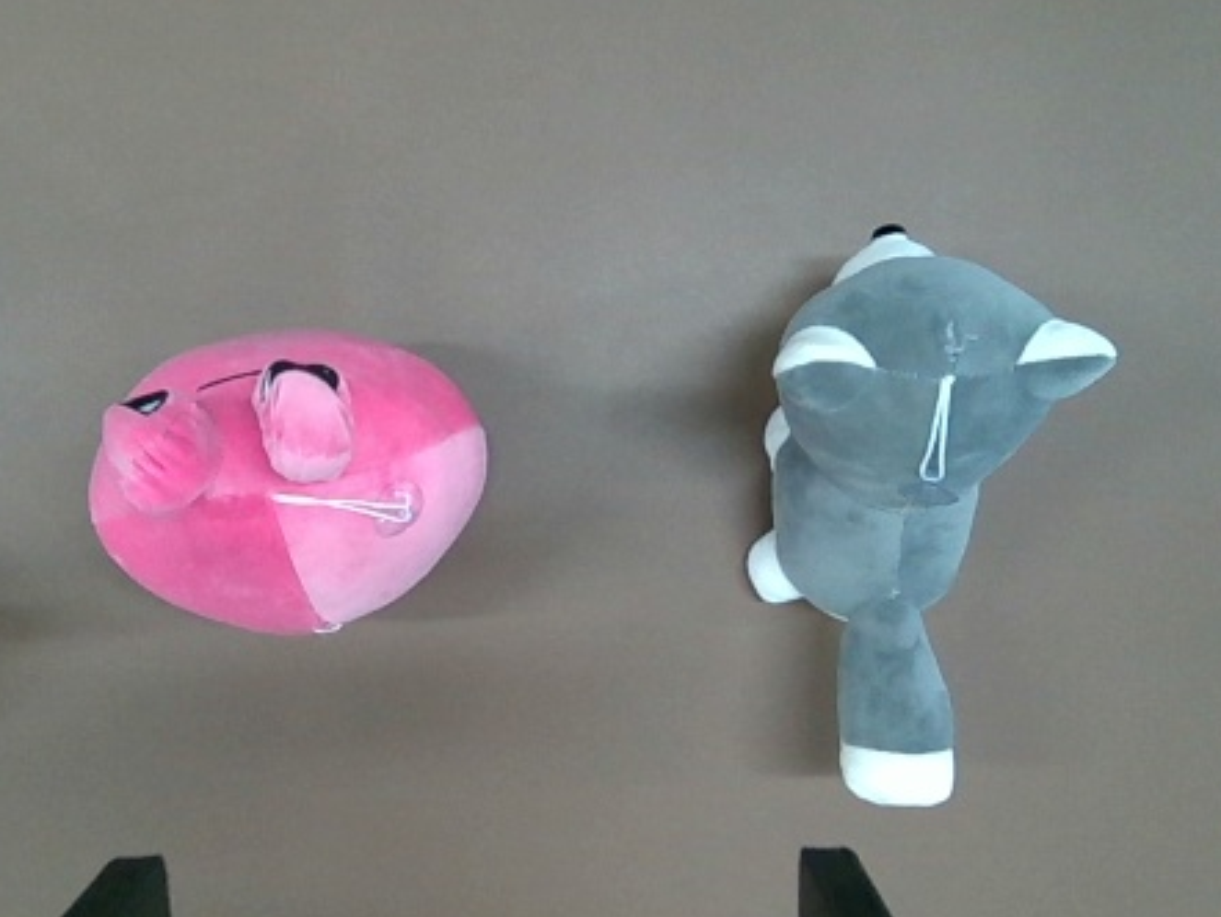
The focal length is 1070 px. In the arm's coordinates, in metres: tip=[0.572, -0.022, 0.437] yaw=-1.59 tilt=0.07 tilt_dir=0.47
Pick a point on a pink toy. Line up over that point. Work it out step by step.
Pink toy: pixel (288, 476)
Spot straight below the gripper: (555, 543)
Offset right in the picture ≈ -0.101 m
Offset up in the picture ≈ 0.048 m
Picture right, in the arm's axes = (cos(yaw), sin(yaw)) = (cos(-1.59), sin(-1.59)) = (-0.019, -1.000)
Picture up, in the arm's axes = (-sin(yaw), cos(yaw)) = (1.000, -0.019)
Move = offset right × picture right + offset up × picture up = -0.101 × (-0.019, -1.000) + 0.048 × (1.000, -0.019) = (0.050, 0.100) m
New position = tip + move = (0.572, -0.022) + (0.050, 0.100) = (0.622, 0.078) m
Length of the move = √(0.050² + 0.100²) = 0.112 m
Already lined up (within 0.02 m)? 0.112 ≥ 0.02, so no
